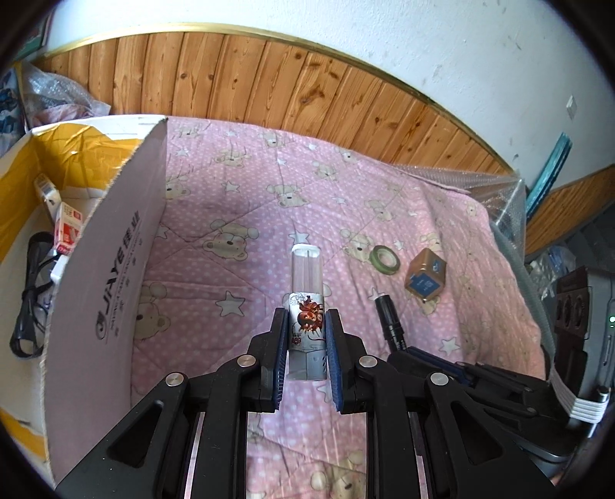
Hey, which is nearer the camera, the pink teddy-bear quilt at column 308, row 204 or the surface at column 349, row 80?
Answer: pink teddy-bear quilt at column 308, row 204
Hey, which is nearer the camera, the surface at column 342, row 222 or the cardboard box at column 112, row 284?
Answer: cardboard box at column 112, row 284
Hey, which is nearer the camera, the surface at column 265, row 297 or the surface at column 279, row 239?
Answer: surface at column 265, row 297
Hey, which is nearer the camera, the surface at column 420, row 131 or the surface at column 384, row 241?
Answer: surface at column 384, row 241
What distance separates the surface at column 272, row 84 from the camera, in millimeters? Just the number.
Answer: 418
How far off is the pink teddy-bear quilt at column 308, row 204 from the cardboard box at column 112, row 284, in millimeters? Just the number.
Answer: 287
